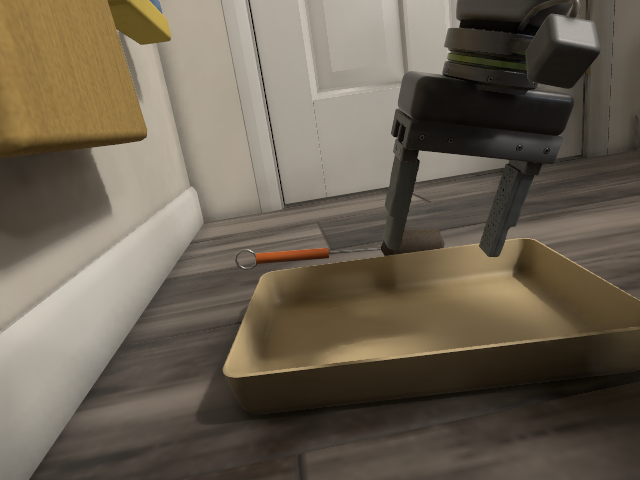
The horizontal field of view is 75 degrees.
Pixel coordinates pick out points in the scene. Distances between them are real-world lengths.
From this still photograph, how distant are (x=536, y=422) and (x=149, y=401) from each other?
28.1cm

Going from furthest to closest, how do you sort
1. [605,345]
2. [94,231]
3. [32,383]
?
[94,231] > [32,383] > [605,345]

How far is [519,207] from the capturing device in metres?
0.33

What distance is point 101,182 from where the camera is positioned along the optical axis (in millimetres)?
486

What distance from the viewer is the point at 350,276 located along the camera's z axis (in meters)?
0.46

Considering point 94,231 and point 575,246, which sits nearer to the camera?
point 94,231

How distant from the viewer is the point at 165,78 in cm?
89.8

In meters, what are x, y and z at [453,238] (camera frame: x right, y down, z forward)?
(0.196, -0.002, 0.607)

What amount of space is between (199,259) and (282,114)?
0.43 metres

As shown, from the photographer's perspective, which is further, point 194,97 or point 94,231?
point 194,97

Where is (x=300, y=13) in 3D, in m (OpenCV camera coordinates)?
(-0.043, -0.499, 0.911)

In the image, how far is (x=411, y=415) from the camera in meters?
0.27

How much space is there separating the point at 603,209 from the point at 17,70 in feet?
2.39

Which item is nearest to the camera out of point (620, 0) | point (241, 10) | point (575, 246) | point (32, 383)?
point (32, 383)

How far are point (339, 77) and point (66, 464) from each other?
891mm

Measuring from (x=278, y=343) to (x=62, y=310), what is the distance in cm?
18.3

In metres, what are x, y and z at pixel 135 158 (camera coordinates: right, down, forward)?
(-0.276, -0.122, 0.619)

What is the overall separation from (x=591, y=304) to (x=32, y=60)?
0.44 meters

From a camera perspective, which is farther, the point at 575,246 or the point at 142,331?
the point at 575,246

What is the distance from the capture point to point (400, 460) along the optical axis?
240 mm

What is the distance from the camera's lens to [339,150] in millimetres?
999

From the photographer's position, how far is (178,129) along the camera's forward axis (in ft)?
3.04

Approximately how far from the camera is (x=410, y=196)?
12.40 inches
